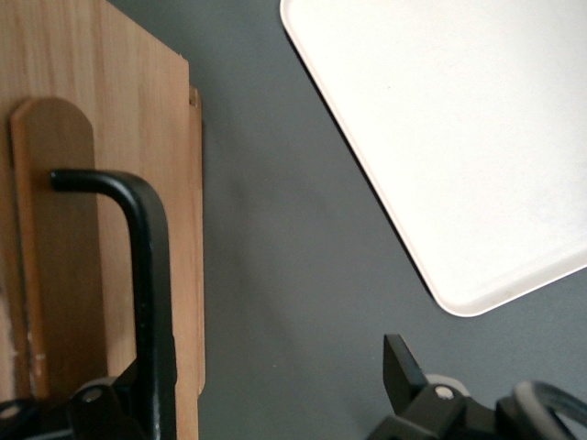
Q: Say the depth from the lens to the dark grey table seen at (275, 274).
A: Looks like 39.5 cm.
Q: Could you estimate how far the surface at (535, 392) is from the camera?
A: Roughly 10.2 cm.
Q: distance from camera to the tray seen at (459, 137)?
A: Roughly 34.8 cm from the viewpoint.
